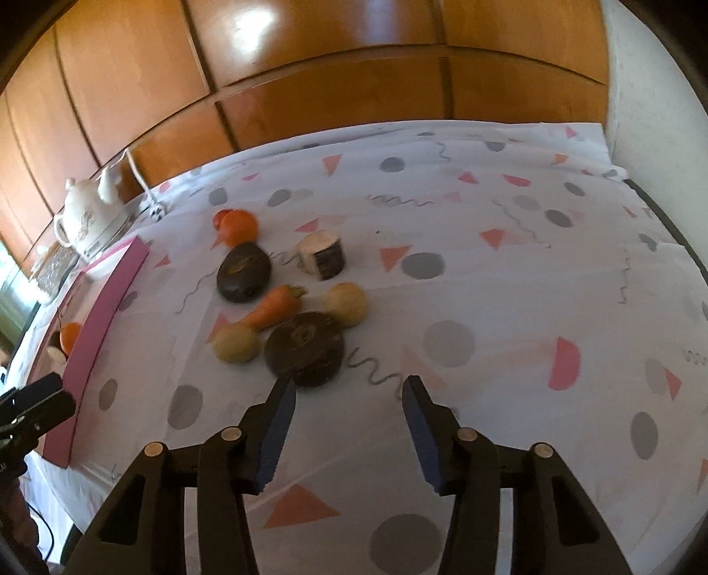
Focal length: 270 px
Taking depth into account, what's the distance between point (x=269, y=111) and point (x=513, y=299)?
~18.1 in
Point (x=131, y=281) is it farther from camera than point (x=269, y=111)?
nope
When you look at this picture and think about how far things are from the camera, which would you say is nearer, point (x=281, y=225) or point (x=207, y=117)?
point (x=281, y=225)
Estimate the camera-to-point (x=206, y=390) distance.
~5.8 in
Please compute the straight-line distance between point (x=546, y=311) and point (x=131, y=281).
~16.1 in
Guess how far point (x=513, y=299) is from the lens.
~6.0 in
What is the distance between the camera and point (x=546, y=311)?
~5.5 in
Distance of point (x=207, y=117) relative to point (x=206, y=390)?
~18.9 in
